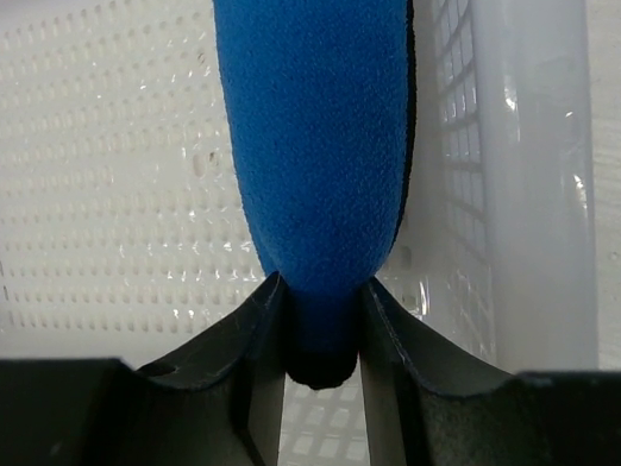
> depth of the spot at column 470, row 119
0.178 metres
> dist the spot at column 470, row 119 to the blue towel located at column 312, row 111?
0.082 metres
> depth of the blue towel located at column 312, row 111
0.125 metres
